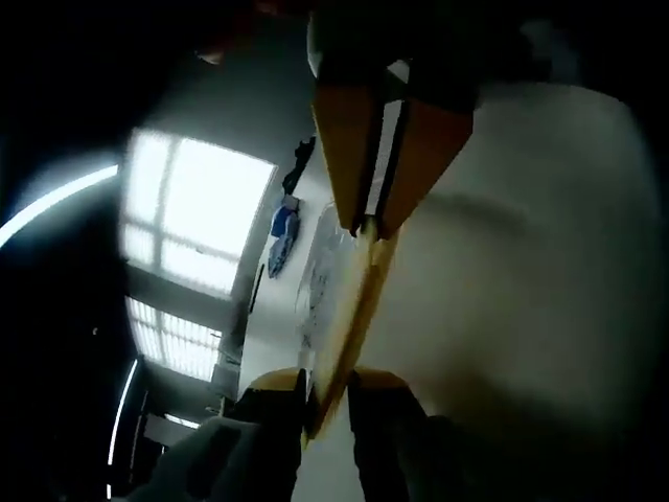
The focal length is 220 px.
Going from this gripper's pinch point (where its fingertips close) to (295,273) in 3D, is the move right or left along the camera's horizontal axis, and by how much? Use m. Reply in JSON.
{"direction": "left", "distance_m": 0.077}

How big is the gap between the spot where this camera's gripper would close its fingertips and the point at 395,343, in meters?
0.052

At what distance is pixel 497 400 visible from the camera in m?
0.066

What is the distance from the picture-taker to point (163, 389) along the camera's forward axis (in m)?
3.588

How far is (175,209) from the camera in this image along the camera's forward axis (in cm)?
189.4

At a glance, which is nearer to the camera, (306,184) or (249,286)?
(306,184)

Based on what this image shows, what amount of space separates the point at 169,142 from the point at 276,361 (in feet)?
7.646

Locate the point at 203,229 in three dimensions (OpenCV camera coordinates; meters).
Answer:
(-1.381, -0.384, 2.081)

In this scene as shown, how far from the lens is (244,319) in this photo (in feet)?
9.051

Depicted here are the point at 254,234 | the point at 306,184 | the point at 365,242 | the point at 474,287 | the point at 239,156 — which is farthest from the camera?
the point at 254,234

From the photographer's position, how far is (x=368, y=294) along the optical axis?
76 millimetres

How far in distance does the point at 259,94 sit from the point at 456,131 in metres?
2.146

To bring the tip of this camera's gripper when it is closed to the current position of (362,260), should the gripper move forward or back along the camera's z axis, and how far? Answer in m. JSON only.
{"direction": "back", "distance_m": 0.048}

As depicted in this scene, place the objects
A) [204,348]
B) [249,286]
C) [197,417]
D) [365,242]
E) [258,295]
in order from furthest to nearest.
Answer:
[197,417] > [204,348] > [249,286] > [258,295] > [365,242]

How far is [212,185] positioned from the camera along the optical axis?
1858 millimetres

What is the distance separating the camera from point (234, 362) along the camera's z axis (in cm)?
252.9

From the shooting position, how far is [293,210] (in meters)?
0.729

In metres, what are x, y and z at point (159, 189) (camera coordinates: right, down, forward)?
(-1.835, -0.803, 1.729)

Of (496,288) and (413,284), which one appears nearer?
(496,288)

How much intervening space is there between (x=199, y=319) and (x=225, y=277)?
3.001 ft

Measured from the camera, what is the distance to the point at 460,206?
0.413 ft

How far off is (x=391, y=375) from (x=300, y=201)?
744 mm

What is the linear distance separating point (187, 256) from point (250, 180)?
119.6 centimetres

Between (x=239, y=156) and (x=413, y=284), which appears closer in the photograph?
(x=413, y=284)

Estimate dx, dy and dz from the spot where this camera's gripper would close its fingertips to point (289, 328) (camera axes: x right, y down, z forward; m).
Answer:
(-0.077, 0.069, 0.274)

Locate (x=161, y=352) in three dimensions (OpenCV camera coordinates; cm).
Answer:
(-319.5, 164.6, 300.4)

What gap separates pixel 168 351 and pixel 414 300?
4.444 meters
